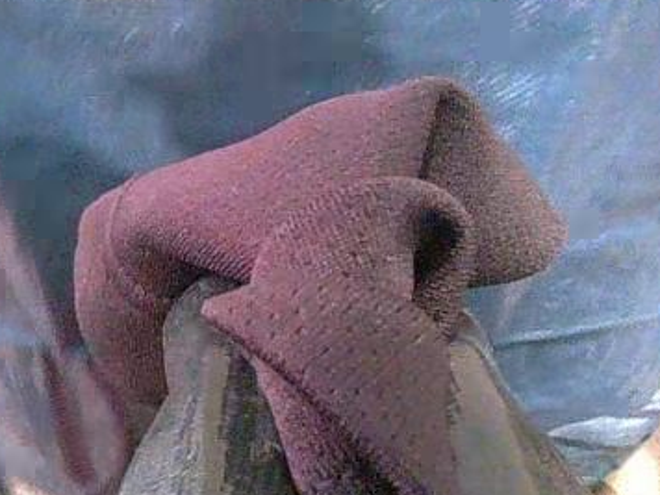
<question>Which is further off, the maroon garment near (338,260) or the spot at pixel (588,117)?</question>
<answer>the spot at pixel (588,117)</answer>
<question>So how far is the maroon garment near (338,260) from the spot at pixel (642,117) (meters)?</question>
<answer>0.266 m</answer>
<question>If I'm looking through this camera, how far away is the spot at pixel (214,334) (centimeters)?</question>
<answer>7.0 cm</answer>
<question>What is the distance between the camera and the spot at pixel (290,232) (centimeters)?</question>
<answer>7.0 cm</answer>
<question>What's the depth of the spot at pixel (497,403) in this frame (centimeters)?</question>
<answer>6.6 cm</answer>
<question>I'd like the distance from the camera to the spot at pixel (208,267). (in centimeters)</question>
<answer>8.3 cm</answer>
